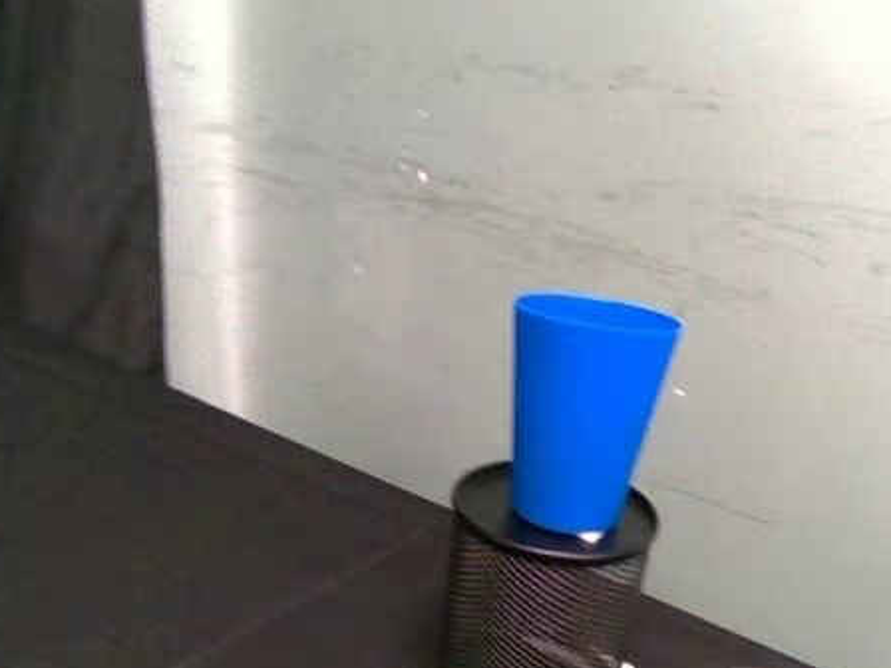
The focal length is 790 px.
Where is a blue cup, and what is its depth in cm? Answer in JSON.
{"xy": [591, 412], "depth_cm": 27.4}
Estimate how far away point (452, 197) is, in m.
0.79
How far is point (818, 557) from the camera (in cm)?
66.0
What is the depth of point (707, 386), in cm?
68.2
